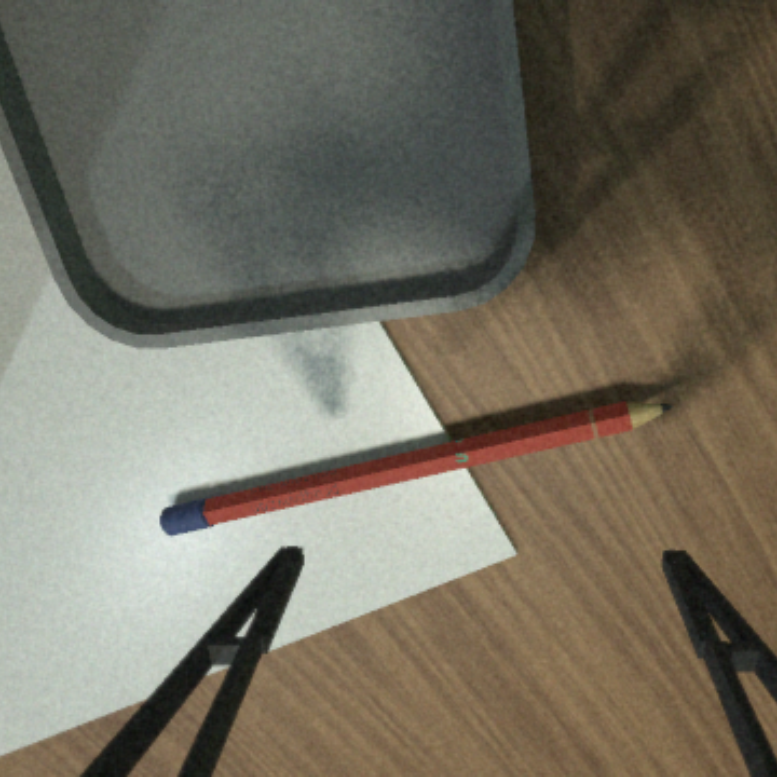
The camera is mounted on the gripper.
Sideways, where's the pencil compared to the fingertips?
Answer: Left: 0.8 inches
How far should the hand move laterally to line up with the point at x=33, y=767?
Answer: Left: 6.8 inches
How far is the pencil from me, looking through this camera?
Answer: 6.9 inches
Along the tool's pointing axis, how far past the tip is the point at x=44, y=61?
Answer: 1.6 inches
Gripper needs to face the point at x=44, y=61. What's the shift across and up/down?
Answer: Left: 3.9 inches, up: 4.1 inches
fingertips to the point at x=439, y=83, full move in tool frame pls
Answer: Left: 0.4 inches, up: 3.9 inches, forward: 1.5 inches
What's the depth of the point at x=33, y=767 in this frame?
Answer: 9.8 inches
